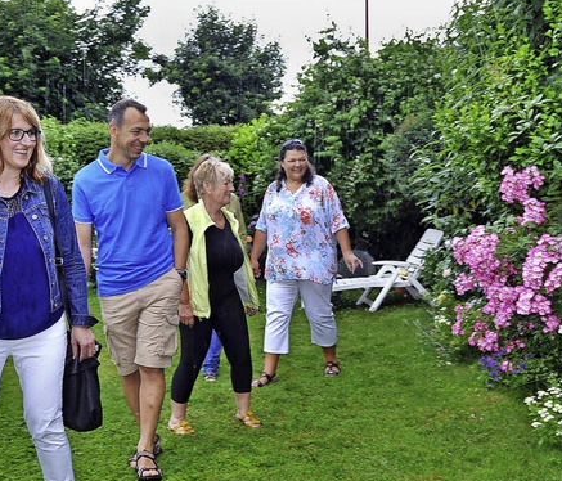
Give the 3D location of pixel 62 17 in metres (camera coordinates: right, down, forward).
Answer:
(-6.99, -7.14, 25.97)

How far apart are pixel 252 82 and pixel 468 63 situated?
107ft

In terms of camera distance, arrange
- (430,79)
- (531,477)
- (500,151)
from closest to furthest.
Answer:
(531,477) → (500,151) → (430,79)

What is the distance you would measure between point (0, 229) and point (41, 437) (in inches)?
37.2

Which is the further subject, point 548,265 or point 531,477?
point 548,265

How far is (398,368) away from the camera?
6.82 meters

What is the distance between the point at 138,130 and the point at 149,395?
1.46 m

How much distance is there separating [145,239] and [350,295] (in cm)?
631

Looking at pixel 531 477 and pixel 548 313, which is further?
pixel 548 313

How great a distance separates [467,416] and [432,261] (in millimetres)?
2700

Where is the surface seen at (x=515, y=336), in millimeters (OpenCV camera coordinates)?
(1746, 715, 5891)

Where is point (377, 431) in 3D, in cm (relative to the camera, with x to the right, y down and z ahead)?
(64, 127, 524)

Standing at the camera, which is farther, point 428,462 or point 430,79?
point 430,79

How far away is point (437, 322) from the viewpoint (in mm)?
7061

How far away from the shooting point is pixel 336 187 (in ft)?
32.4

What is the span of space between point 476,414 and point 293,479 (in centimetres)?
162

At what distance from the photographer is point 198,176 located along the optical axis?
17.0 feet

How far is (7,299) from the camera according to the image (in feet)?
11.0

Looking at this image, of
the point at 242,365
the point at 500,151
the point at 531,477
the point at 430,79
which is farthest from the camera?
the point at 430,79

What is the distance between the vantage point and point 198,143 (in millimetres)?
16684

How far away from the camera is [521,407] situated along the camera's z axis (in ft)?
18.1

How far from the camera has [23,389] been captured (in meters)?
3.51

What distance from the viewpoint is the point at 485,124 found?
627 cm
